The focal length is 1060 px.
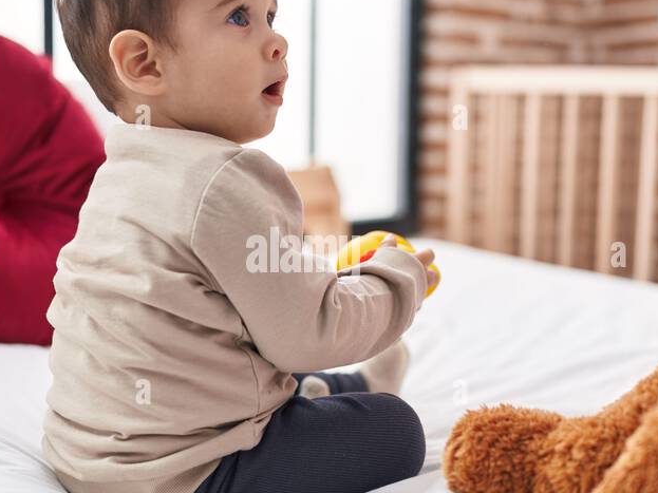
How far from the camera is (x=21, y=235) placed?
4.89ft

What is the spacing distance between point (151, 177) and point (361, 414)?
29 centimetres

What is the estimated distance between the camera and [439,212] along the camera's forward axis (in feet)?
10.2

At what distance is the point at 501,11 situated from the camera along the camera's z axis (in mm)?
3146

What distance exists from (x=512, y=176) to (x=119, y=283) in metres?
2.18

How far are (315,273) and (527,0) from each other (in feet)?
8.11

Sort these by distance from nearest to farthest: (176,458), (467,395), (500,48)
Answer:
(176,458)
(467,395)
(500,48)

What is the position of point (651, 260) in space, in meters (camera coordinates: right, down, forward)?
(0.88, 0.04, 2.92)

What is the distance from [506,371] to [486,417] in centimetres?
53

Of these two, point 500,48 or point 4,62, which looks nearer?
point 4,62

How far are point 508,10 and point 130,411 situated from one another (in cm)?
249

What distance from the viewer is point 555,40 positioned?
10.9 ft

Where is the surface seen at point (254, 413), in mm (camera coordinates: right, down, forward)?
(-68, 150, 949)

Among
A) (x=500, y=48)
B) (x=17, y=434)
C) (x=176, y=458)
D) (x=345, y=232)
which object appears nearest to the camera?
(x=176, y=458)

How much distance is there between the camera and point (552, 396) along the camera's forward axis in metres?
1.31

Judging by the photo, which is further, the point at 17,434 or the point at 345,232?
the point at 345,232

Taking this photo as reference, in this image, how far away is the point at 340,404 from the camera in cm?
99

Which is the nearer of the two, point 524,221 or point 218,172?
point 218,172

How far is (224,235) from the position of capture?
0.90 meters

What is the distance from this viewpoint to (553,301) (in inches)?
71.1

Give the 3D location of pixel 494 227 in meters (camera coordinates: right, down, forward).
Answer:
(0.46, -0.05, 2.94)

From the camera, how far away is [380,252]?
41.8 inches

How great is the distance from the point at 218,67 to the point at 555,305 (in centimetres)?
96
